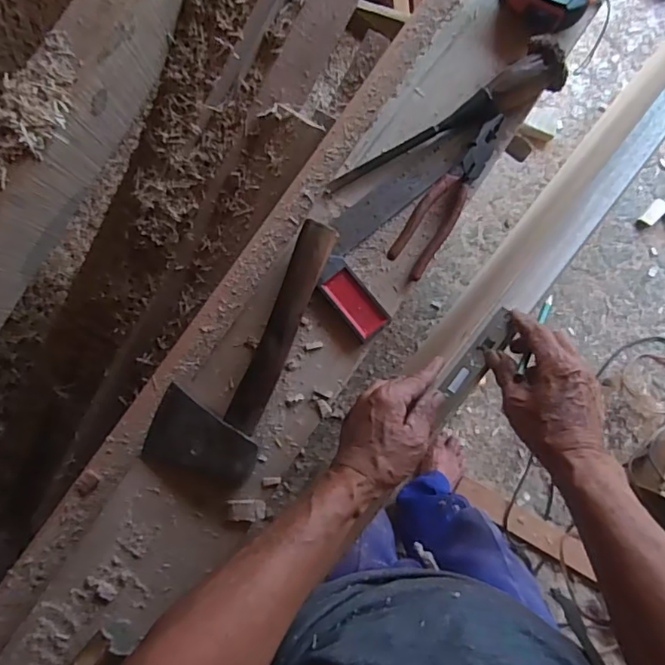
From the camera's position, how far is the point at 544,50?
55.4cm

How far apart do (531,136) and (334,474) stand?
1122 millimetres

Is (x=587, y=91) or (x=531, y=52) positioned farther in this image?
(x=587, y=91)

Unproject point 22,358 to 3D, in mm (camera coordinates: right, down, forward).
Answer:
(-631, 53, 1102)

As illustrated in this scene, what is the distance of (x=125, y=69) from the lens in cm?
63.2

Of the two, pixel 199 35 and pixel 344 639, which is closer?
pixel 344 639

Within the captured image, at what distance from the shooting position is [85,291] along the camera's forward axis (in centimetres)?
89.8

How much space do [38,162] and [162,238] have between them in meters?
0.243

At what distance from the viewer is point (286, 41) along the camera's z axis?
2.365 feet

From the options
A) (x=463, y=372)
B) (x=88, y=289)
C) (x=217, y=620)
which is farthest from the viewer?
(x=88, y=289)

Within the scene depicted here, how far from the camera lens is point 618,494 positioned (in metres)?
0.406

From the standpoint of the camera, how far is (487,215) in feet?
4.264

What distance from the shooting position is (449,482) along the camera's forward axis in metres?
1.204

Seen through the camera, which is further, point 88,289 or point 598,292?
point 598,292

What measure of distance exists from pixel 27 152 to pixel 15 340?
2.066ft

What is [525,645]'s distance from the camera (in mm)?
362

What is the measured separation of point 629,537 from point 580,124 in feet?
3.991

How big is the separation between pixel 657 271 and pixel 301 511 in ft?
3.993

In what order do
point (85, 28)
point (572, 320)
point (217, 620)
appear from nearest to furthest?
point (217, 620)
point (85, 28)
point (572, 320)

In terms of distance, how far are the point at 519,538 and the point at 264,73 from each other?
1.094 metres

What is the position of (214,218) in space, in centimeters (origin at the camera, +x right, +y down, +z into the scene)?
(-17.6, -17.1, 80.9)

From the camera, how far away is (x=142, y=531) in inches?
22.26

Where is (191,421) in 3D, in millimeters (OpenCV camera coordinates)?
(-145, 91, 556)
